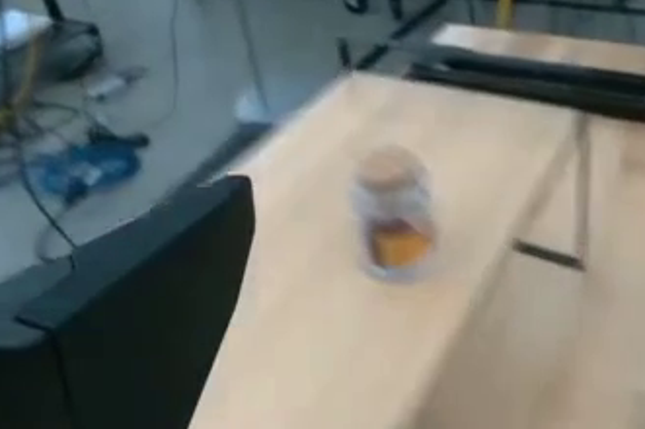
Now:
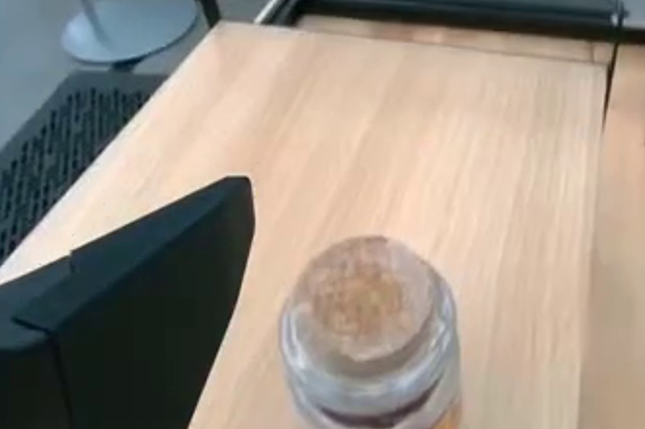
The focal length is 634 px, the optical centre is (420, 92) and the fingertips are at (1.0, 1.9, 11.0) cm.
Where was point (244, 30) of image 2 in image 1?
[365, 80]
